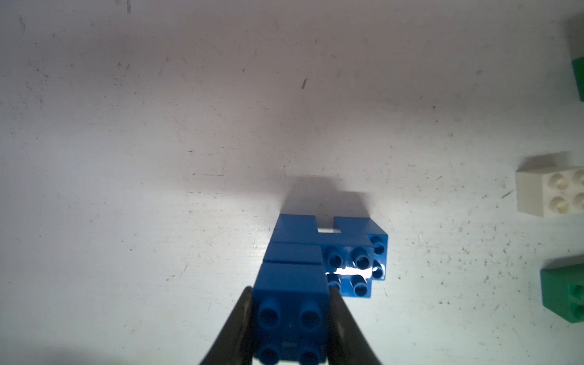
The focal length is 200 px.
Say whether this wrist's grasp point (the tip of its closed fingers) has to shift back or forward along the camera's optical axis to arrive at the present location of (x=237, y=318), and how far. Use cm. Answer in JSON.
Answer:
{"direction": "back", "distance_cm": 2.1}

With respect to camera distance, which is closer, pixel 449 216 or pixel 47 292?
pixel 449 216

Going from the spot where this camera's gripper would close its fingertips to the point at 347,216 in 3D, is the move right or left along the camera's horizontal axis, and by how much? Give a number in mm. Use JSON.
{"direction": "right", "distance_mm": 49}

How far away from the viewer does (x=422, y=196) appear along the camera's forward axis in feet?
0.56

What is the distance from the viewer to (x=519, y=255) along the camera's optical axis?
173 millimetres

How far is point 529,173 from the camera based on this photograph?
0.16 m

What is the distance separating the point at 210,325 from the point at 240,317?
15.9 centimetres

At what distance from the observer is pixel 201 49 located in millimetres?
169

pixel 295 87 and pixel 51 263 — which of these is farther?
pixel 51 263

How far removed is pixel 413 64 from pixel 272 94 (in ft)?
0.37

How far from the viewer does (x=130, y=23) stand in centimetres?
17.1

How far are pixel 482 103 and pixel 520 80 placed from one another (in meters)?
0.03

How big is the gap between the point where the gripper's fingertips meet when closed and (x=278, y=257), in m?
0.02

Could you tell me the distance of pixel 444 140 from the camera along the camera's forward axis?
0.17 meters

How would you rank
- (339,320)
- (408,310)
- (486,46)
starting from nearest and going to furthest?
(339,320) < (486,46) < (408,310)

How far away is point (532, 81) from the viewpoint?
15.8 centimetres

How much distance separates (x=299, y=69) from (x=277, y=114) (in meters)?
0.04

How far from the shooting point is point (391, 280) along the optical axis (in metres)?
0.18

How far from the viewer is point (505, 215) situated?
0.17 m

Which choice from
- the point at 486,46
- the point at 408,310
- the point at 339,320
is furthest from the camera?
the point at 408,310

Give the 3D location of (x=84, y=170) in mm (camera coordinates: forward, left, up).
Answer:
(186, 188, 8)

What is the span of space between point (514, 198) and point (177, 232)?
0.29 metres

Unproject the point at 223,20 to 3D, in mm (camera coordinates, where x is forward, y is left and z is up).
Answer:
(166, 54, 121)

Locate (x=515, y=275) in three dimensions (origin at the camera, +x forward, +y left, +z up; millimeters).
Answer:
(175, -192, -76)

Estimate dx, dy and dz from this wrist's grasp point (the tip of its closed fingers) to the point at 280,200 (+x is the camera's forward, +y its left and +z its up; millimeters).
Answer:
(84, 10, 34)

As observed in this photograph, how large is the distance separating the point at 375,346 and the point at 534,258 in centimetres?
15.2

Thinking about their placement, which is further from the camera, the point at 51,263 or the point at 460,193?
the point at 51,263
